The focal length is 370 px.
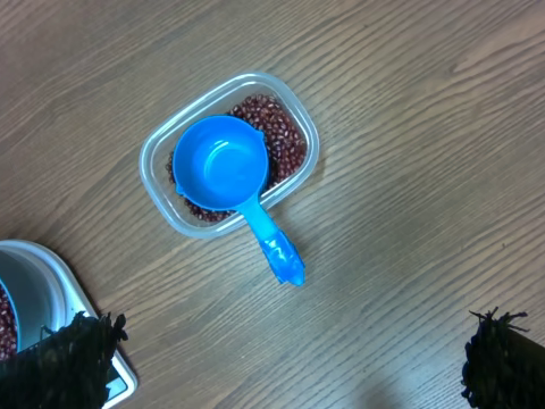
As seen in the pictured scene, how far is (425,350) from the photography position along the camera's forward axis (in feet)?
1.27

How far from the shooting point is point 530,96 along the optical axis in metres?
0.38

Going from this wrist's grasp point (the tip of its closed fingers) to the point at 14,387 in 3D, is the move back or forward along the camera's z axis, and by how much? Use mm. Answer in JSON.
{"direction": "back", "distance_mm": 30}

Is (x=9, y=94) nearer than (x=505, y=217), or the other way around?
(x=505, y=217)

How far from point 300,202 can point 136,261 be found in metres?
0.20

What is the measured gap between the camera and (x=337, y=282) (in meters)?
0.40

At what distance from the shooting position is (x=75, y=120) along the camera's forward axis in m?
0.44

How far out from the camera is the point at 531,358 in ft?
0.23

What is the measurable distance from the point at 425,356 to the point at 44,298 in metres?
0.40

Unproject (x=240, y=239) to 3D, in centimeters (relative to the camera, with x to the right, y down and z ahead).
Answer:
(-3.5, 3.8, 41.3)

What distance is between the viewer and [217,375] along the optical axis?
416 mm

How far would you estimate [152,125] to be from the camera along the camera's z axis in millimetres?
426

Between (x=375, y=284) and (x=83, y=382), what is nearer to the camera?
(x=83, y=382)

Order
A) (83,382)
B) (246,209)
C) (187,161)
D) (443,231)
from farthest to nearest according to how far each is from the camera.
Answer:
(443,231) > (187,161) > (246,209) > (83,382)

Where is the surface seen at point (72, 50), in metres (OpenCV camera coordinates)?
(-0.232, -0.179, 0.438)

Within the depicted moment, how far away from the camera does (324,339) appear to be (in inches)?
15.80

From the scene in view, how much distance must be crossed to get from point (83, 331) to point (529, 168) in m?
0.44

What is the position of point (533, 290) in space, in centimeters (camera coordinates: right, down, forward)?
(27.9, 9.2, 37.4)

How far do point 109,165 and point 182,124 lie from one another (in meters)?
0.13

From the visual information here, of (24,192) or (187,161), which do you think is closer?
(187,161)

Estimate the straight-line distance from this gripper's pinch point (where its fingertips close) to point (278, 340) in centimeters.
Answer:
33.3

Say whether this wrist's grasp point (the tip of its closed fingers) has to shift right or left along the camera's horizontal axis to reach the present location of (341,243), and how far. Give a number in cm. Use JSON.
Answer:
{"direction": "right", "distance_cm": 7.0}

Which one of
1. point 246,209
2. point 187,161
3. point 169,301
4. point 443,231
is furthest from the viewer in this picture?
point 169,301

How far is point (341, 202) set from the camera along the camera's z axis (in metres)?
0.40

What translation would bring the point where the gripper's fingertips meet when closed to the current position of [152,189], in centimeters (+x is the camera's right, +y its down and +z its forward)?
(-11.6, -4.9, 25.5)

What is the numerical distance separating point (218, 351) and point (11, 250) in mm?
242

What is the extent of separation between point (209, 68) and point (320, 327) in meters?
0.31
